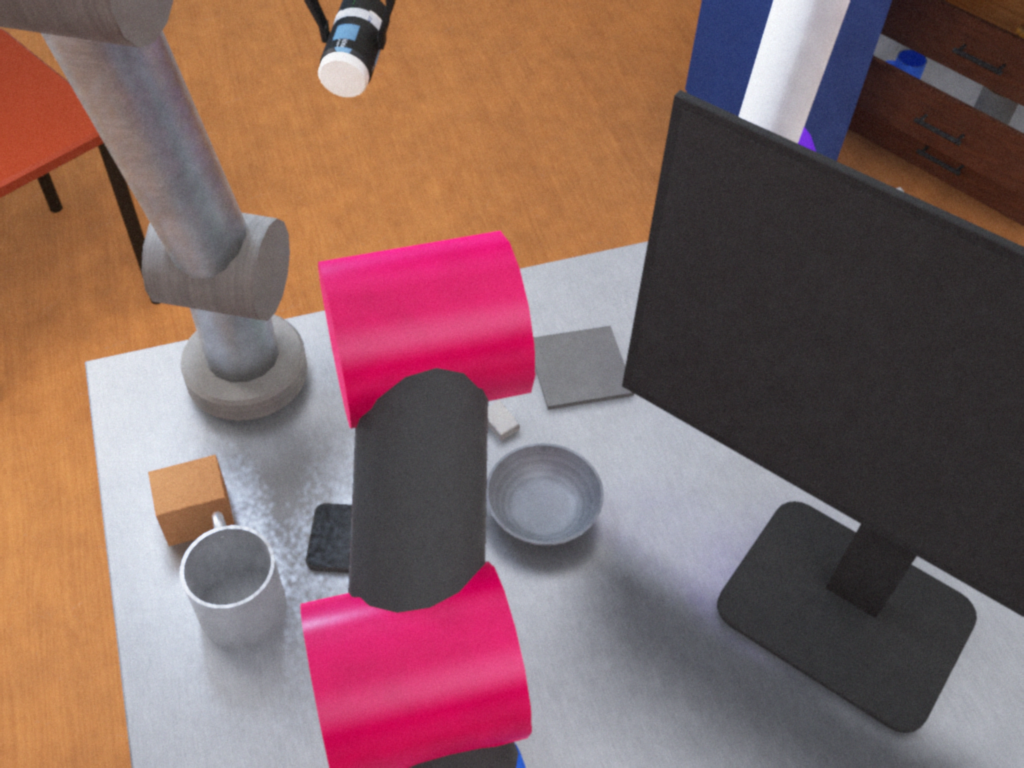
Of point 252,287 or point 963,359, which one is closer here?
point 963,359

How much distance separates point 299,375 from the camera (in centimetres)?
123.0

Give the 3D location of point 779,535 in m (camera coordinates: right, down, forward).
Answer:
(0.277, 0.157, 1.143)

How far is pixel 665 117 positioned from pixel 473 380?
2262mm

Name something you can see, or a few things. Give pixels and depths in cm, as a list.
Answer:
- mug [232, 579]: 110.0 cm
- jar [352, 47]: 140.7 cm

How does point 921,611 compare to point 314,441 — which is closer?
point 921,611

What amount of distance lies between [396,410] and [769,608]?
643mm

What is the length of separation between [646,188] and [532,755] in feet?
5.79

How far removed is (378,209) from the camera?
248.8 cm

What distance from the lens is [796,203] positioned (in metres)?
0.80

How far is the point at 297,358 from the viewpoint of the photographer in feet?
4.05

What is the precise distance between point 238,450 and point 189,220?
308 millimetres

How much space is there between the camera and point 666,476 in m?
1.20

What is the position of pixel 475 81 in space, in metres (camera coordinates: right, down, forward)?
(-0.092, -0.760, 2.779)

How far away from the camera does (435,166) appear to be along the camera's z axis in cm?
258.1

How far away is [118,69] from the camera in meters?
0.80

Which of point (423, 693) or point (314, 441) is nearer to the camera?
point (423, 693)

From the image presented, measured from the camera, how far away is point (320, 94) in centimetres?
272.8
